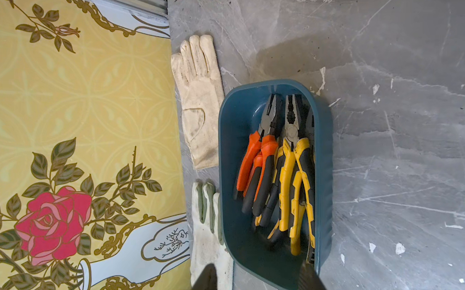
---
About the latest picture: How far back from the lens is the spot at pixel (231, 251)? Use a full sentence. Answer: The spot at pixel (231, 251) sits 0.332 m from the camera.
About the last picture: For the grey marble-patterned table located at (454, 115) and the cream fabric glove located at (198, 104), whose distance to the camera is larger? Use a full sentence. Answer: Comparing how far the grey marble-patterned table located at (454, 115) and the cream fabric glove located at (198, 104) are from the camera, the farther is the cream fabric glove.
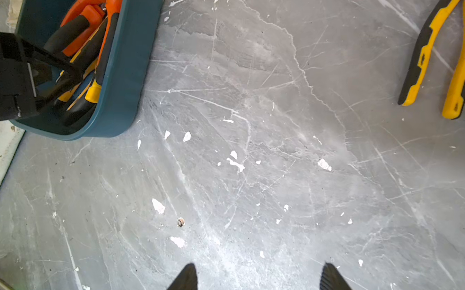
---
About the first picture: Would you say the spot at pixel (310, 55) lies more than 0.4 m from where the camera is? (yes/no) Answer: No
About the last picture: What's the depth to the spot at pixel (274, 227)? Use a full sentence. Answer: The camera is separated from the spot at pixel (274, 227) by 0.250 m.
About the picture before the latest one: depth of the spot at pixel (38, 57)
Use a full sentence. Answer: The z-distance from the camera to the spot at pixel (38, 57) is 0.424 m.
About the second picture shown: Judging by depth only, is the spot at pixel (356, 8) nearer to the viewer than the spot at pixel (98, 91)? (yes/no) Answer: Yes
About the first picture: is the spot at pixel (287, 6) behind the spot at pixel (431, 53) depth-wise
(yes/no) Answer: Yes
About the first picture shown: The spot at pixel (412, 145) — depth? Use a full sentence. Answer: The spot at pixel (412, 145) sits 0.229 m from the camera.
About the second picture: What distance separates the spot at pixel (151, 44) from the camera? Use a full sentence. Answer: The spot at pixel (151, 44) has a depth from the camera of 0.312 m.
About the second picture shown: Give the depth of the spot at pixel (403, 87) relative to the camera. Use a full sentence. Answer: The z-distance from the camera to the spot at pixel (403, 87) is 0.212 m.
